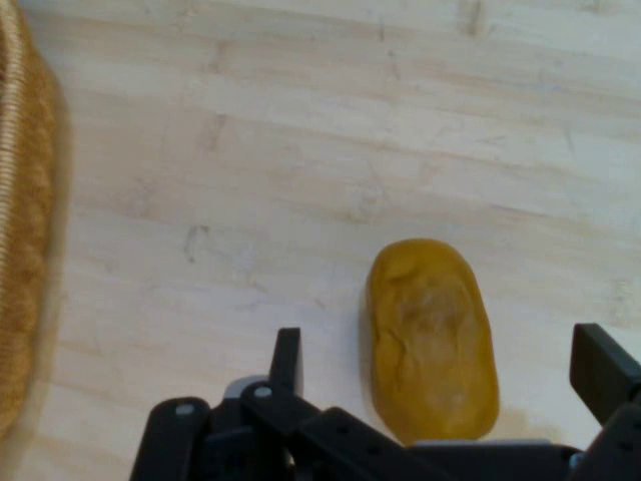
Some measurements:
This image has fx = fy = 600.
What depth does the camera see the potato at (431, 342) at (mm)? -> 241 mm.
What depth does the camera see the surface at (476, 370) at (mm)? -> 238 mm.
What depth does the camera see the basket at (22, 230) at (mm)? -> 310 mm.
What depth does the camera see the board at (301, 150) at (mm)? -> 344 mm.
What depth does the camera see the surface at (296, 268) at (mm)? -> 326 mm.
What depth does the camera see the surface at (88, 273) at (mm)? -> 345 mm.
